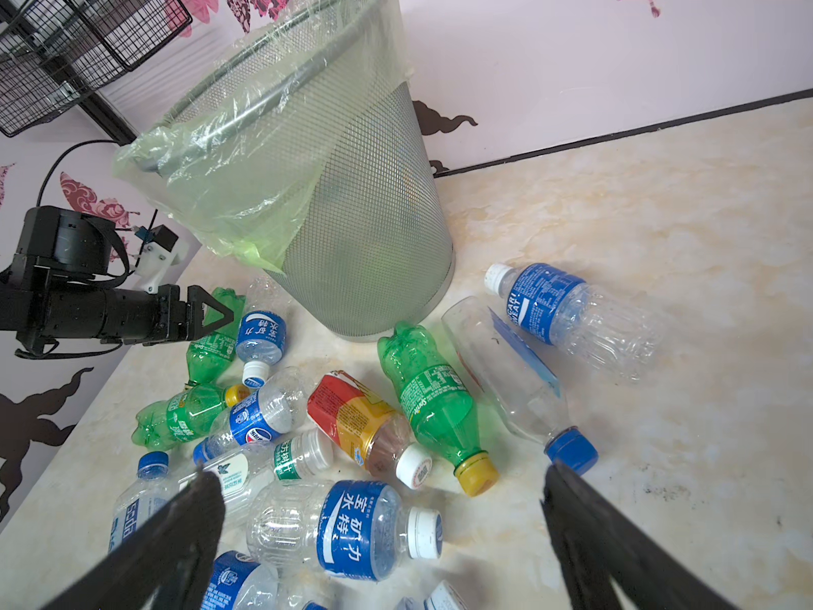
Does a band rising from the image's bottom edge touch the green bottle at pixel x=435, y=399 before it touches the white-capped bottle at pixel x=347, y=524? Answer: no
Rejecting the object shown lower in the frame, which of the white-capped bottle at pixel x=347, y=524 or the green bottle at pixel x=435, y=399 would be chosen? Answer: the green bottle
